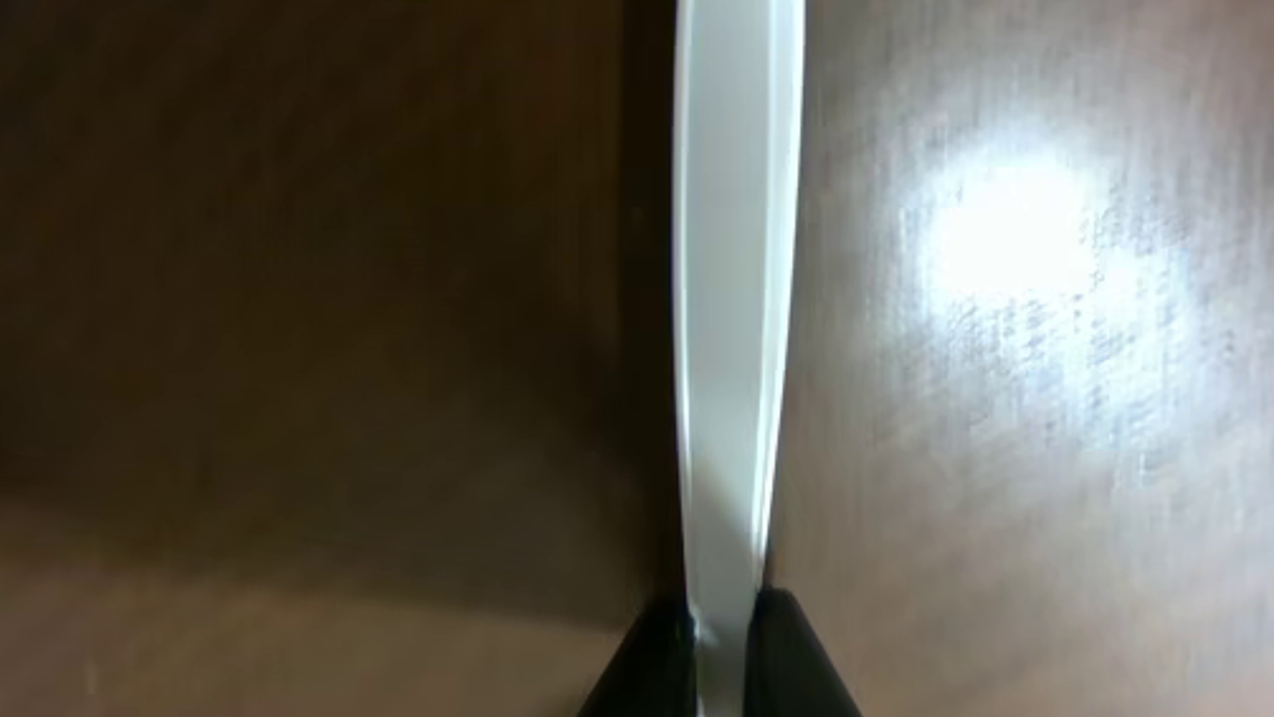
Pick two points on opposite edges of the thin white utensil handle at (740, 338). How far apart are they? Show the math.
True size ≈ 1.0 cm
Endpoints: (677, 337), (786, 340)
Apparent size = √((786 − 677)² + (340 − 337)²) = 109 px
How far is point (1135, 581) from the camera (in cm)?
10.0
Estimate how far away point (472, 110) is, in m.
0.064
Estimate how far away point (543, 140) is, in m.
0.066
